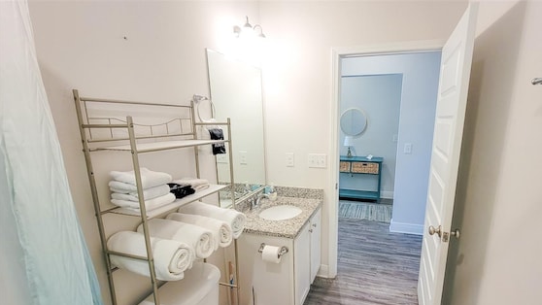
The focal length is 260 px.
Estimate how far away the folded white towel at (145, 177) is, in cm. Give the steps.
Opposite edges: (112, 171), (166, 183)
Real span ≈ 21.5 cm
Apparent span = sqrt((166 - 112)^2 + (183 - 171)^2) = 55 px
Depth = focal length * real span / apparent span = 260 * 21.5 / 55 = 101.6 cm
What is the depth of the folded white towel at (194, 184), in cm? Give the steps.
Opposite edges: (171, 182), (209, 185)
Real span ≈ 19.0 cm
Apparent span = sqrt((209 - 171)^2 + (185 - 182)^2) = 38 px
Depth = focal length * real span / apparent span = 260 * 19.0 / 38 = 130.0 cm
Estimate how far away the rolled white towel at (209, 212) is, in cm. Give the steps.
Opposite edges: (184, 205), (241, 233)
Real span ≈ 33.8 cm
Apparent span = sqrt((241 - 184)^2 + (233 - 205)^2) = 64 px
Depth = focal length * real span / apparent span = 260 * 33.8 / 64 = 137.3 cm
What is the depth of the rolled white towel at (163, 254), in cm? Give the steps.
Opposite edges: (107, 244), (192, 263)
Real span ≈ 33.6 cm
Apparent span = sqrt((192 - 107)^2 + (263 - 244)^2) = 87 px
Depth = focal length * real span / apparent span = 260 * 33.6 / 87 = 100.4 cm
